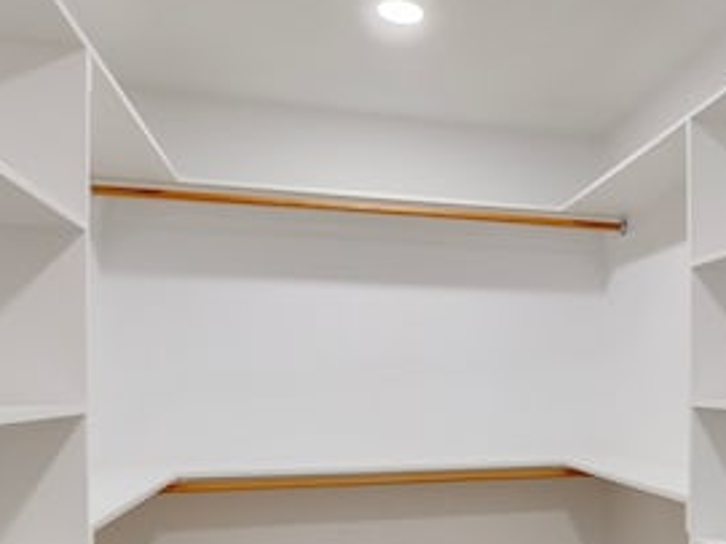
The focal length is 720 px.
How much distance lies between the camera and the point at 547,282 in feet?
10.0

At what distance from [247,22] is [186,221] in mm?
826

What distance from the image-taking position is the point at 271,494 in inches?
115

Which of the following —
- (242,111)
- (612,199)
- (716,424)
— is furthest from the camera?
(242,111)

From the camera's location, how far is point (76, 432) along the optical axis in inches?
65.9

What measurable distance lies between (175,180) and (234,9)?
2.01 ft

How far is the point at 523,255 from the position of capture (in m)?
3.06

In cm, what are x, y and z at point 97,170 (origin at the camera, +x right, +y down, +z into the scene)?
(-81, -30, 276)

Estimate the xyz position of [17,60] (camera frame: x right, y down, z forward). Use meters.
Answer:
(-0.65, -0.40, 1.77)

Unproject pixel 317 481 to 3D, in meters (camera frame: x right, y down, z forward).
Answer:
(-0.14, 0.75, 2.60)

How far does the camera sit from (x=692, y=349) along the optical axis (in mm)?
1744

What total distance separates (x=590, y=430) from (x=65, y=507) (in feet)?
6.72

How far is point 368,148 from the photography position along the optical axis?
318cm

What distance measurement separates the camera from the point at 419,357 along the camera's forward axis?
3017mm

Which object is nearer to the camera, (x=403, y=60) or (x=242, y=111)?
(x=403, y=60)

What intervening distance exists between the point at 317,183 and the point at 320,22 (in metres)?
0.77

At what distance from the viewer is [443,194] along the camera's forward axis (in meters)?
3.17

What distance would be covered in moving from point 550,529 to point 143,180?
2049mm

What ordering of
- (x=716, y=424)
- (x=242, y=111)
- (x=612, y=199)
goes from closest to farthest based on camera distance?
(x=716, y=424)
(x=612, y=199)
(x=242, y=111)

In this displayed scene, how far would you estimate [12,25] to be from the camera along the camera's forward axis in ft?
5.63

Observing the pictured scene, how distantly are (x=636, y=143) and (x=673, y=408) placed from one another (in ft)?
3.61

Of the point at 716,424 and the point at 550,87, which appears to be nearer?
the point at 716,424
